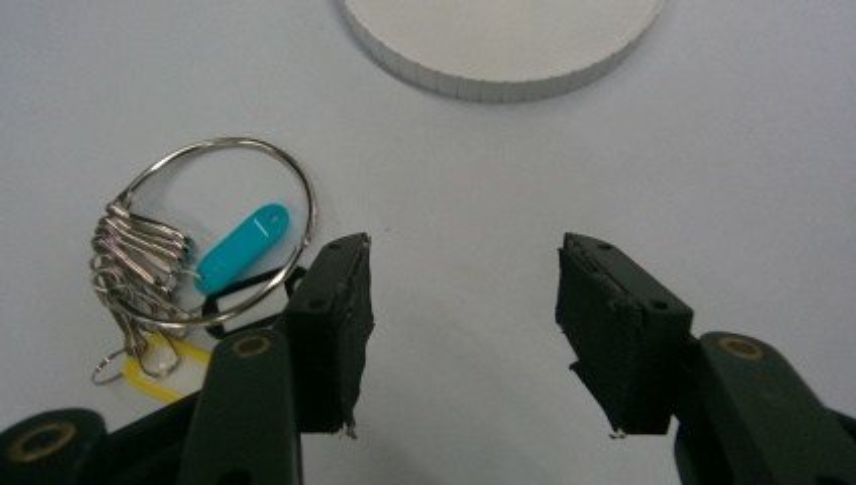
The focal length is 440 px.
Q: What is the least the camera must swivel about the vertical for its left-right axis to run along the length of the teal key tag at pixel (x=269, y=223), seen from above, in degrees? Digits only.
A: 48
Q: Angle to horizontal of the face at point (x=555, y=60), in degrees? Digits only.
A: 1
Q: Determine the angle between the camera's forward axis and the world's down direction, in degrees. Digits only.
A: 15
